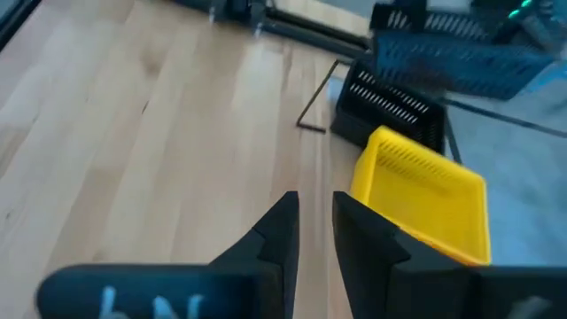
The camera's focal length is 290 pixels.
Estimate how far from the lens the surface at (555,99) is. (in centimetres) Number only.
259.9
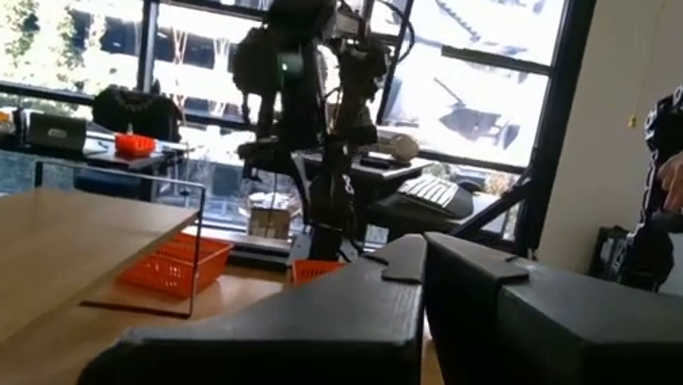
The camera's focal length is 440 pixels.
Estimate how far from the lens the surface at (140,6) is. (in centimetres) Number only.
314.1
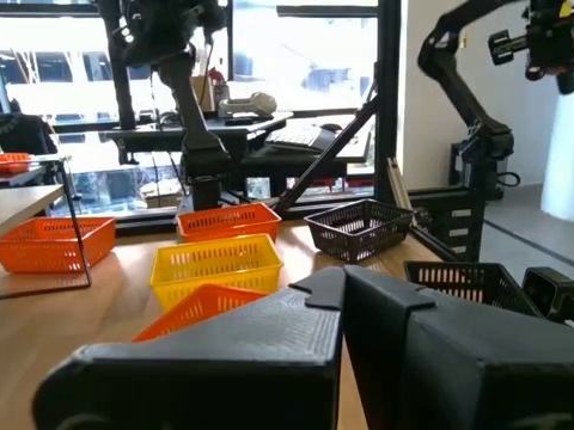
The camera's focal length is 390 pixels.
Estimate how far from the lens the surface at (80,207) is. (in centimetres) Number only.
320.5
